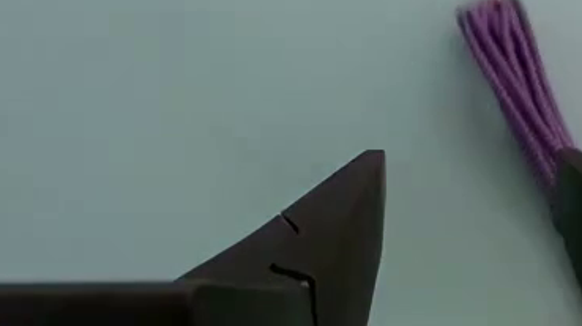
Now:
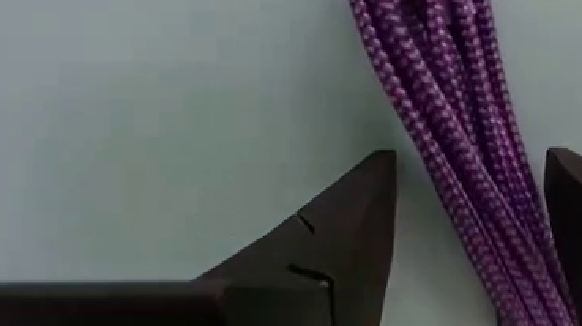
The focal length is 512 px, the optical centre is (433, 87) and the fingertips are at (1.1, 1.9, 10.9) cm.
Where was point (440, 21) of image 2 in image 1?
[511, 50]
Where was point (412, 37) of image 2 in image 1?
[498, 60]
